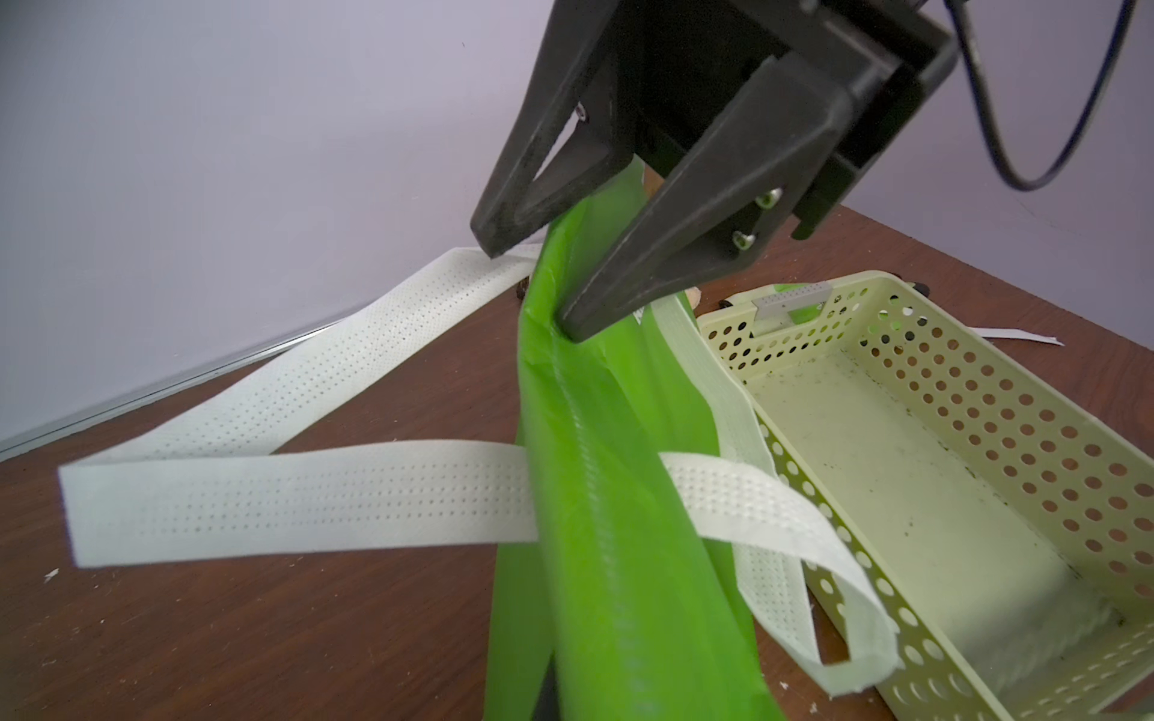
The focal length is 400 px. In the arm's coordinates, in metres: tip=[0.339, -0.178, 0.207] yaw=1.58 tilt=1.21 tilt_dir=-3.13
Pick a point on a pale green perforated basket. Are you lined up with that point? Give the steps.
Pale green perforated basket: at (979, 491)
Going straight down, the gripper lands at: (577, 617)
Gap right in the image ≈ 0.323 m
Gap up in the image ≈ 0.136 m
Image right, in the arm's axes = (cos(yaw), sin(yaw)) = (cos(1.58), sin(1.58)) = (-0.009, 1.000)
Image up, in the arm's axes = (-sin(yaw), cos(yaw)) = (-1.000, -0.009)
Move = gap right * image right + gap up * image up = 0.323 * (-0.009, 1.000) + 0.136 * (-1.000, -0.009) = (-0.139, 0.322) m
Target = tip + move = (0.339, -0.178) + (-0.139, 0.322) = (0.200, 0.144) m
Distance to move = sqrt((-0.139)^2 + 0.322^2) = 0.351 m
Lined up (within 0.02 m)? 0.351 >= 0.02, so no
